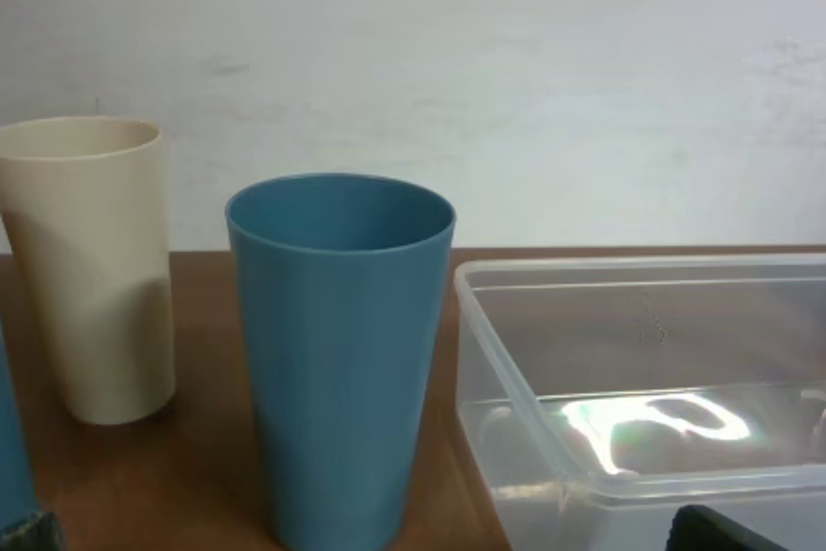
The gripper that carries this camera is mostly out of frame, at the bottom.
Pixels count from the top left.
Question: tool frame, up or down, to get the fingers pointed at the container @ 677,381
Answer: down

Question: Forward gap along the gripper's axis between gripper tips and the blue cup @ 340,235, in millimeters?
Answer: approx. 207 millimeters

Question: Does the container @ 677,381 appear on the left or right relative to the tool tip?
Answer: right

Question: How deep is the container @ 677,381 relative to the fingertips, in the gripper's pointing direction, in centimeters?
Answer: approx. 29.4 centimeters

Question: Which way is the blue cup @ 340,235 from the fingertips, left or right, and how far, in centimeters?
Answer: left: 1.5 centimeters

